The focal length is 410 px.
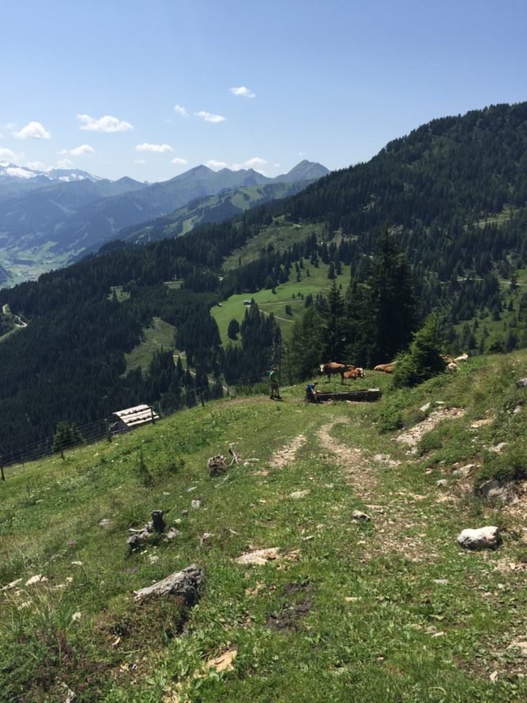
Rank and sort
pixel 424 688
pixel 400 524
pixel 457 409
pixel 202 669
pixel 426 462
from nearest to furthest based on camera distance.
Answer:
pixel 424 688 < pixel 202 669 < pixel 400 524 < pixel 426 462 < pixel 457 409

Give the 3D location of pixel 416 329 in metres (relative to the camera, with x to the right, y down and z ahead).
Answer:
(20.99, -2.96, 56.59)

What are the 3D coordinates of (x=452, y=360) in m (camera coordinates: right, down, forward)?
(16.64, 0.82, 36.41)

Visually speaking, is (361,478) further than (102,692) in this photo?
Yes

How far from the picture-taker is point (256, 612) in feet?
30.8

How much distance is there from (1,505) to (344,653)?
26.9 meters

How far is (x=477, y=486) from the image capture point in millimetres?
14047

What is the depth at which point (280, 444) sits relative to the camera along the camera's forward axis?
2430 cm

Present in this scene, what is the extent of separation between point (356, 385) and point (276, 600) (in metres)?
31.7

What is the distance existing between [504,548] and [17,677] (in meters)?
11.3

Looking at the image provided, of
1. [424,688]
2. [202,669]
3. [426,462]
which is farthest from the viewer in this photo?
[426,462]

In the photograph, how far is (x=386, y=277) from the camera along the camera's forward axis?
187 ft

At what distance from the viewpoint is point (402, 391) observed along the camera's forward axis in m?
30.2

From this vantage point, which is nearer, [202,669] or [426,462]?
[202,669]

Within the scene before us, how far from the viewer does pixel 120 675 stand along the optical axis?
809 cm

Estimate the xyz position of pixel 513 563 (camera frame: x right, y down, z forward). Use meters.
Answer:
(6.05, 5.12, 10.01)

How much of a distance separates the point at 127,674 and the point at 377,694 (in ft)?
15.7

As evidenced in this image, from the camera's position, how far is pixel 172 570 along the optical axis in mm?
11461

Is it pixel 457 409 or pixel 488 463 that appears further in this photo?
pixel 457 409

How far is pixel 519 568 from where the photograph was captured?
32.1ft

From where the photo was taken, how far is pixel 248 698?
7059mm

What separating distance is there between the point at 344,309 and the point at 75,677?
62.4 meters

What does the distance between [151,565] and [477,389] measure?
1749 centimetres
